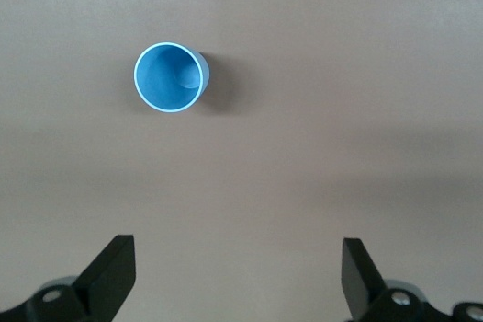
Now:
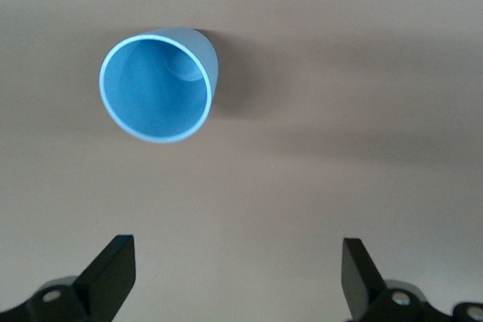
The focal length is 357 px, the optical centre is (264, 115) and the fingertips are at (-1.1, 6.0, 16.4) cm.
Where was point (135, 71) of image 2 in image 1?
[154, 75]
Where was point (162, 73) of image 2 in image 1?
[172, 81]
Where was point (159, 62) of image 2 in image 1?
[170, 73]
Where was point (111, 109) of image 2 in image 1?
[139, 88]
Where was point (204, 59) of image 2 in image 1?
[202, 64]
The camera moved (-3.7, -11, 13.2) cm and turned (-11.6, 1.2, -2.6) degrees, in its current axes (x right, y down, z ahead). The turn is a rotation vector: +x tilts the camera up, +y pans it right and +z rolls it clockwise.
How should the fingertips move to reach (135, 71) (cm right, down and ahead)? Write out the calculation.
Match in image 1: (154, 75)
Lens distortion: small
Without the rotation = (154, 75) rotated by (11.6, -1.2, 2.6) degrees = (144, -7)
Disparity in y = -7 - 71 = -78 px
Pixels from centre = -7 - 115 = -122 px
Depth = (focal length × move down - pixels from centre × move ahead) / disparity = (357 × (-11) - (-122) × 13.2) / (-78) = (-3927 - (-1610.4)) / (-78) = -2316.6 / (-78) = 29.7 cm
Right of the camera = (x - centre x) × depth / focal length = (135 - 264) × 29.7 / 357 = -10.7 cm
Down from the camera = (y - centre y) × depth / focal length = (71 - 115) × 29.7 / 357 = -3.7 cm
Offset = (right, down, depth) - fingertips = (-10.7, -3.7, 29.7) - (-1.1, 6.0, 16.4) = (-9.6, -9.7, 13.3) cm
Between the fingers? no
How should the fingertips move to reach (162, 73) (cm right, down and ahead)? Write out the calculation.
Match in image 1: (172, 81)
Lens distortion: small
Without the rotation = (172, 81) rotated by (11.6, -1.2, 2.6) degrees = (163, 1)
Disparity in y = 1 - 73 = -72 px
Pixels from centre = 1 - 115 = -114 px
Depth = (focal length × move down - pixels from centre × move ahead) / disparity = (357 × (-11) - (-114) × 13.2) / (-72) = (-3927 - (-1504.8)) / (-72) = -2422.2 / (-72) = 33.6 cm
Right of the camera = (x - centre x) × depth / focal length = (162 - 264) × 33.6 / 357 = -9.6 cm
Down from the camera = (y - centre y) × depth / focal length = (73 - 115) × 33.6 / 357 = -4.0 cm
Offset = (right, down, depth) - fingertips = (-9.6, -4.0, 33.6) - (-1.1, 6.0, 16.4) = (-8.5, -10.0, 17.2) cm
Between the fingers? no
